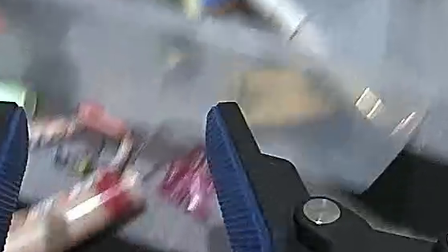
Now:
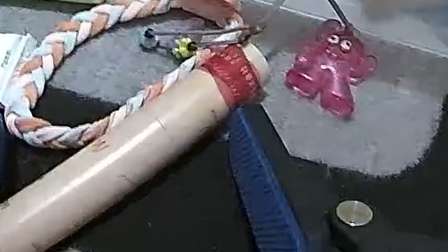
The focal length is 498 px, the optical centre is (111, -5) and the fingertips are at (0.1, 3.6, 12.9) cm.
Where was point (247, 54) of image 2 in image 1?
[128, 176]
